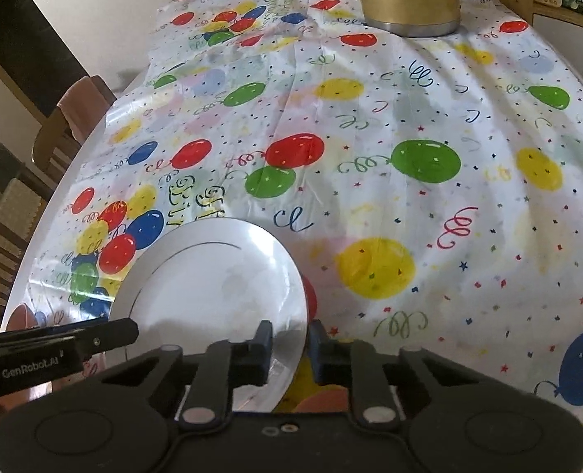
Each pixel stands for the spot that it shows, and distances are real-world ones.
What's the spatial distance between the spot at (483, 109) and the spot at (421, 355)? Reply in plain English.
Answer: approx 227 millimeters
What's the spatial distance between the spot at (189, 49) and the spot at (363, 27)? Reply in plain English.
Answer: approx 343 millimeters
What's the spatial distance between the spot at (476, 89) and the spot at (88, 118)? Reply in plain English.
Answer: approx 1072 millimeters
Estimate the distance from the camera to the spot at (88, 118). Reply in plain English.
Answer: Approximately 813 millimeters.
